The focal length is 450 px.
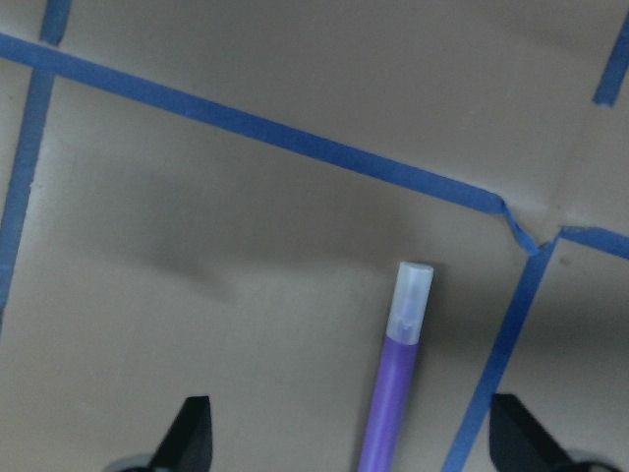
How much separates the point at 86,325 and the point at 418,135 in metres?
0.180

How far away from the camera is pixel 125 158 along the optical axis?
20.5 centimetres

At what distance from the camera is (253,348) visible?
221 millimetres

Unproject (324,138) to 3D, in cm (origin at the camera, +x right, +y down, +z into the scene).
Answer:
(0.3, -4.4, 20.3)

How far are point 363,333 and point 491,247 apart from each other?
7.3 cm

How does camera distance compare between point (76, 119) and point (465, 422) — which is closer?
point (76, 119)

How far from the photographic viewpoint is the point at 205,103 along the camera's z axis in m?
0.200

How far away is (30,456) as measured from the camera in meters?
0.231

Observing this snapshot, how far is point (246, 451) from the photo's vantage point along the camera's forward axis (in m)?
0.230

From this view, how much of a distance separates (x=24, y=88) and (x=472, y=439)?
0.881ft

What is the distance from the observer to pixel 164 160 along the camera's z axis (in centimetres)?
20.5

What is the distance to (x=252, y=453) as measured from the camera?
9.07 inches

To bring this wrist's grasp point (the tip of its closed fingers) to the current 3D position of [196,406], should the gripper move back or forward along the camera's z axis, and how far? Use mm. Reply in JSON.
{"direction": "back", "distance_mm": 28}

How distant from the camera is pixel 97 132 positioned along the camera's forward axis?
20.3 cm

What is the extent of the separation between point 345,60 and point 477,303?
0.127 m

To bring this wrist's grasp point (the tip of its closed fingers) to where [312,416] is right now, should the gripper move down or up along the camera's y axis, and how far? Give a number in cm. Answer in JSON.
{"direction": "down", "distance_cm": 3.2}

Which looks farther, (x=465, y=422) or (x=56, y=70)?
(x=465, y=422)

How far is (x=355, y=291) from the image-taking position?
216mm

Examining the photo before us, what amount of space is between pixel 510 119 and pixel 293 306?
5.13 inches

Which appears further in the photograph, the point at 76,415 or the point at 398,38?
the point at 76,415

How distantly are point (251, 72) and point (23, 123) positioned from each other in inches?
4.13

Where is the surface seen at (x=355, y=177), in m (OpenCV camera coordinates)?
(0.017, -0.027, 0.206)

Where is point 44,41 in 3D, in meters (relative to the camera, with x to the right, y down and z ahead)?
(-0.119, -0.084, 0.196)

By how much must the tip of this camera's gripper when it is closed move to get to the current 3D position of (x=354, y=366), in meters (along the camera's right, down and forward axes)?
(0.006, 0.005, 0.062)

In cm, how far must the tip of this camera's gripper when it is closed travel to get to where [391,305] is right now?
6.4
